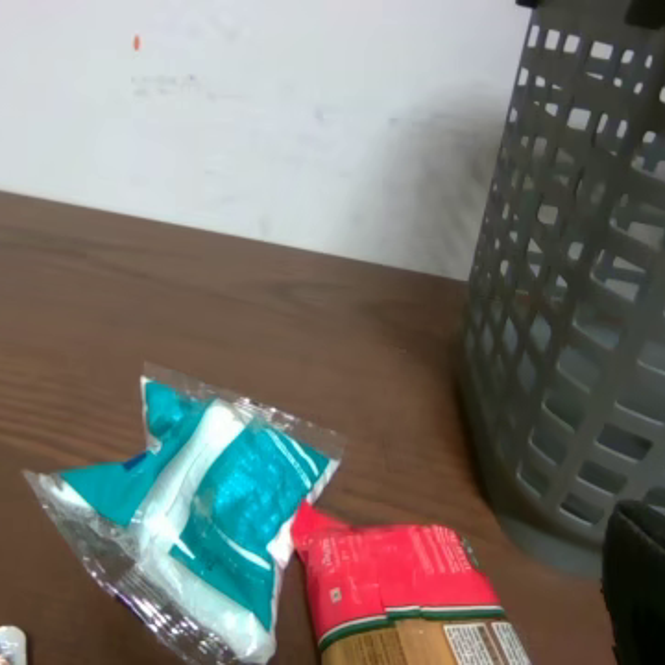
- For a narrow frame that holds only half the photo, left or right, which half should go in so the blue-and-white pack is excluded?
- right
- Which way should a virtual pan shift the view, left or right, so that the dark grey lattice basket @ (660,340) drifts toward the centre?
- right
